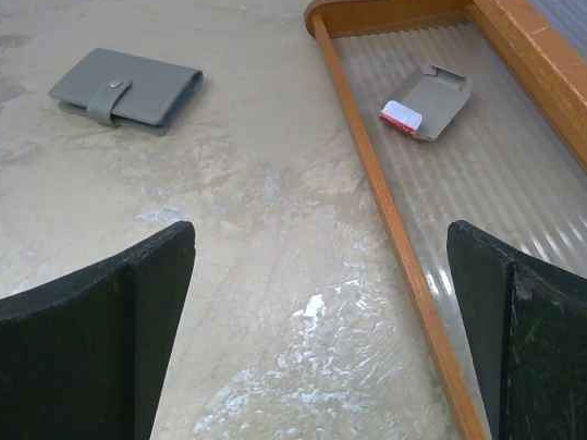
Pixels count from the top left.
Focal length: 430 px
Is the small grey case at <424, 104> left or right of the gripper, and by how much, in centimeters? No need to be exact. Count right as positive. 9
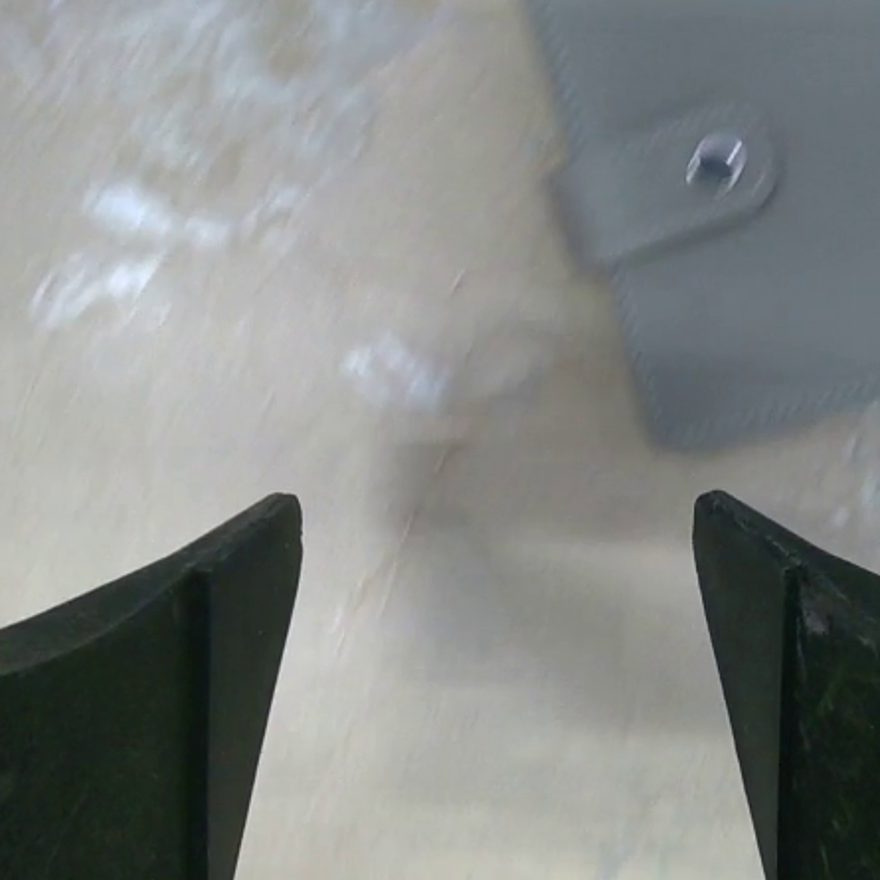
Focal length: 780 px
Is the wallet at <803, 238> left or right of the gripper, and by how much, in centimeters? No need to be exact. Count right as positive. 7
